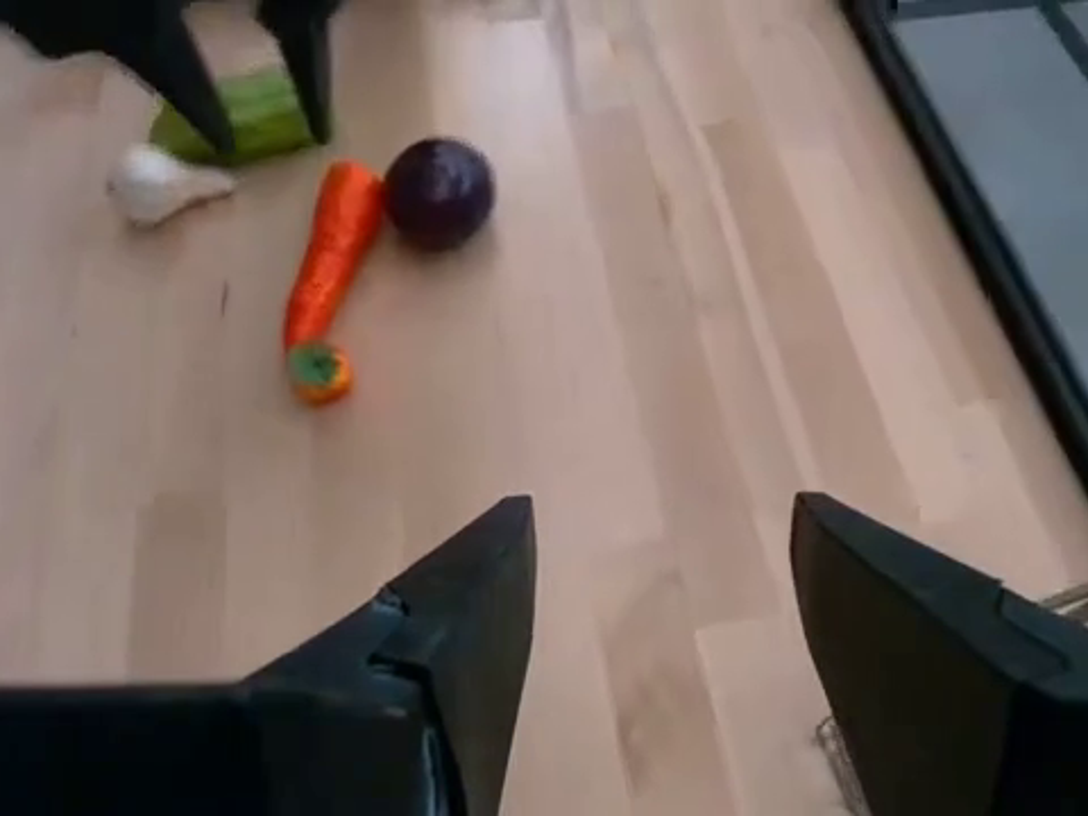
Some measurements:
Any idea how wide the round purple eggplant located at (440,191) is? 6.8 centimetres.
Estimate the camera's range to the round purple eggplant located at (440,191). 44.3 centimetres.
